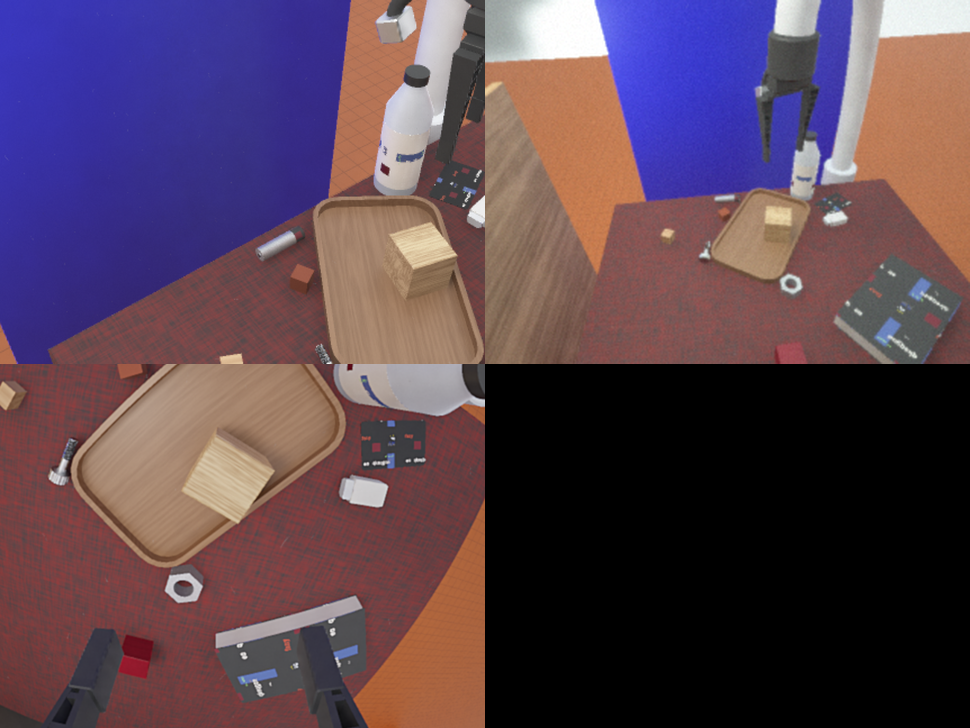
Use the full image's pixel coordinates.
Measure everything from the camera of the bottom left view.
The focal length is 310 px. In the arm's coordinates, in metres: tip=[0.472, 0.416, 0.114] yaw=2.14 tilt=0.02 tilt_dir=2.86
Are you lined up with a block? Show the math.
Block: at (227, 475)
Spot straight below the gripper: (216, 492)
Offset right in the image ≈ 0.010 m
Offset up in the image ≈ 0.014 m
Image right, in the arm's axes = (cos(yaw), sin(yaw)) = (cos(2.14), sin(2.14)) = (-0.539, 0.842)
Image up, in the arm's axes = (-sin(yaw), cos(yaw)) = (-0.842, -0.539)
Move = offset right * image right + offset up * image up = 0.010 * (-0.539, 0.842) + 0.014 * (-0.842, -0.539) = (-0.017, 0.001) m
Goal = tip + move = (0.472, 0.416) + (-0.017, 0.001) = (0.455, 0.417) m
Length of the move = sqrt((-0.017)^2 + 0.001^2) = 0.017 m
Lined up (within 0.02 m)? 0.017 < 0.02, so yes
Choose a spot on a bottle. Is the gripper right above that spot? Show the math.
Bottle: at (422, 373)
Spot straight below the gripper: (216, 492)
Offset right in the image ≈ 0.127 m
Offset up in the image ≈ 0.099 m
Image right, in the arm's axes = (cos(yaw), sin(yaw)) = (cos(2.14), sin(2.14)) = (-0.539, 0.842)
Image up, in the arm's axes = (-sin(yaw), cos(yaw)) = (-0.842, -0.539)
Move = offset right * image right + offset up * image up = 0.127 * (-0.539, 0.842) + 0.099 * (-0.842, -0.539) = (-0.152, 0.054) m
Goal = tip + move = (0.472, 0.416) + (-0.152, 0.054) = (0.320, 0.470) m
Length of the move = sqrt((-0.152)^2 + 0.054^2) = 0.161 m
Lined up (within 0.02 m)? 0.161 >= 0.02, so no
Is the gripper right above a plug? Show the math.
Plug: at (363, 491)
Spot straight below the gripper: (216, 492)
Offset right in the image ≈ 0.153 m
Offset up in the image ≈ -0.016 m
Image right, in the arm's axes = (cos(yaw), sin(yaw)) = (cos(2.14), sin(2.14)) = (-0.539, 0.842)
Image up, in the arm's axes = (-sin(yaw), cos(yaw)) = (-0.842, -0.539)
Move = offset right * image right + offset up * image up = 0.153 * (-0.539, 0.842) + (-0.016) * (-0.842, -0.539) = (-0.069, 0.137) m
Goal = tip + move = (0.472, 0.416) + (-0.069, 0.137) = (0.403, 0.553) m
Length of the move = sqrt((-0.069)^2 + 0.137^2) = 0.153 m
Lined up (within 0.02 m)? 0.153 >= 0.02, so no
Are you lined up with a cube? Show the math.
Cube: at (131, 365)
Spot straight below the gripper: (216, 492)
Offset right in the image ≈ -0.074 m
Offset up in the image ≈ 0.114 m
Image right, in the arm's axes = (cos(yaw), sin(yaw)) = (cos(2.14), sin(2.14)) = (-0.539, 0.842)
Image up, in the arm's axes = (-sin(yaw), cos(yaw)) = (-0.842, -0.539)
Move = offset right * image right + offset up * image up = -0.074 * (-0.539, 0.842) + 0.114 * (-0.842, -0.539) = (-0.056, -0.124) m
Goal = tip + move = (0.472, 0.416) + (-0.056, -0.124) = (0.416, 0.292) m
Length of the move = sqrt((-0.056)^2 + (-0.124)^2) = 0.136 m
Lined up (within 0.02 m)? 0.136 >= 0.02, so no
